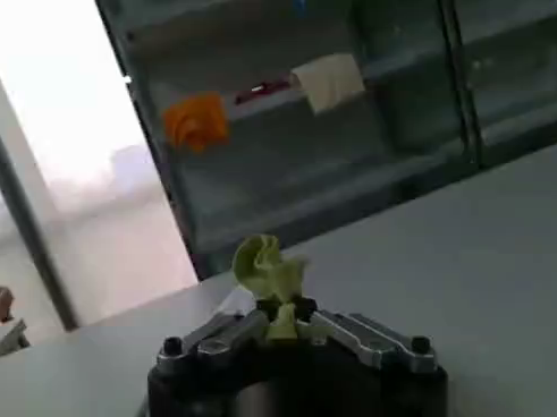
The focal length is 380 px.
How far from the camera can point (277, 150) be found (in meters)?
1.553

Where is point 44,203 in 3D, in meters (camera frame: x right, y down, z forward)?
(-1.031, -0.023, 1.597)

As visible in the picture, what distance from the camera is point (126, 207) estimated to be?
1.662 meters

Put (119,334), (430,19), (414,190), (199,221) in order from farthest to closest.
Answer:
(414,190) → (199,221) → (430,19) → (119,334)

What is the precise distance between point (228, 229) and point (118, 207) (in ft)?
2.337

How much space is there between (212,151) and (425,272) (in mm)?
1180

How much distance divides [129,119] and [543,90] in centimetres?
191.4

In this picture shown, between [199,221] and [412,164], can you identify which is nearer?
[412,164]

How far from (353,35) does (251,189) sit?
77.7cm

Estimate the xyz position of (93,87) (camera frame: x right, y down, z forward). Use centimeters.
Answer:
(-79.1, -51.7, 156.4)

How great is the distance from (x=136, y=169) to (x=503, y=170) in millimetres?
1407

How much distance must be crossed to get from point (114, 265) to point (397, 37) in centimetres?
151.2

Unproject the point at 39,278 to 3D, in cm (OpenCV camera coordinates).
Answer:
(-109.0, 31.7, 164.2)

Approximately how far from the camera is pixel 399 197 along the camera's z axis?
1.684 meters

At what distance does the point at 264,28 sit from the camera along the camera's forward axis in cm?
151.2

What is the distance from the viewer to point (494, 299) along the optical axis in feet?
1.155

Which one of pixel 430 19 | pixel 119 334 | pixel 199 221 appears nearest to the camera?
pixel 119 334

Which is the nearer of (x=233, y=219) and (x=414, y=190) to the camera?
(x=233, y=219)

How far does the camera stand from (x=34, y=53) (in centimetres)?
150.6

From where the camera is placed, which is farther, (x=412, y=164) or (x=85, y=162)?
(x=85, y=162)

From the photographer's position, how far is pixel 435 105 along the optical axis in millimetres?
1312

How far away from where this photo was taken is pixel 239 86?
1.518 metres

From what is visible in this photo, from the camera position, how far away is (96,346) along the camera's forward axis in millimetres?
517
